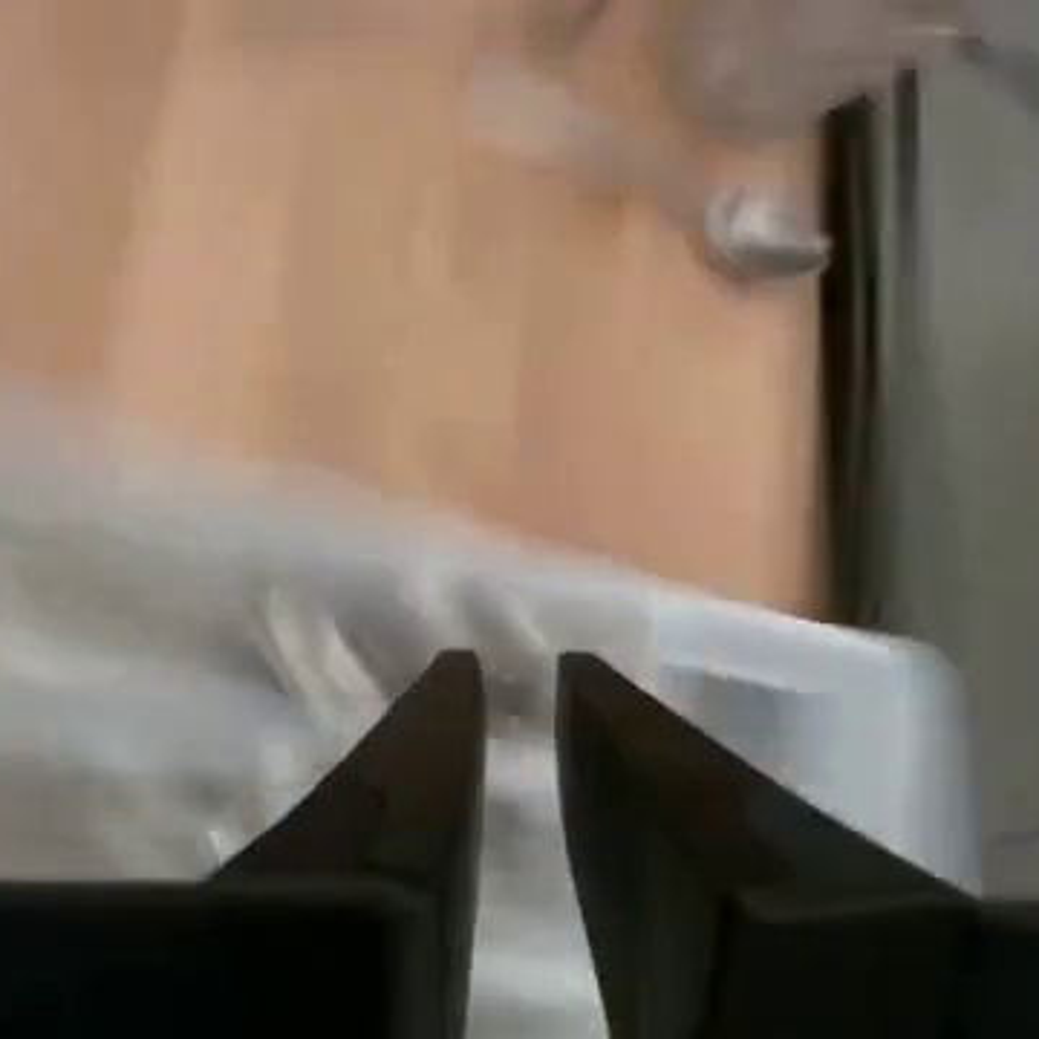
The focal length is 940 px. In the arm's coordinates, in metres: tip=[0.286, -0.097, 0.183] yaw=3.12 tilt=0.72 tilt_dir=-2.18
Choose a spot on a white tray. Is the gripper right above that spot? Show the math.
White tray: pixel (82, 665)
Where the gripper would land: (205, 714)
Gap right in the picture ≈ -0.032 m
Gap up in the picture ≈ 0.012 m
Picture right, in the arm's axes = (cos(yaw), sin(yaw)) = (cos(3.12), sin(3.12)) = (-1.000, 0.022)
Picture up, in the arm's axes = (-sin(yaw), cos(yaw)) = (-0.022, -1.000)
Move = gap right · picture right + gap up · picture up = -0.032 · (-1.000, 0.022) + 0.012 · (-0.022, -1.000) = (0.032, -0.013) m
New position = tip + move = (0.286, -0.097) + (0.032, -0.013) = (0.318, -0.110) m
Length of the move = √(0.032² + (-0.013)²) = 0.035 m
Lined up (within 0.02 m)? 0.035 ≥ 0.02, so no
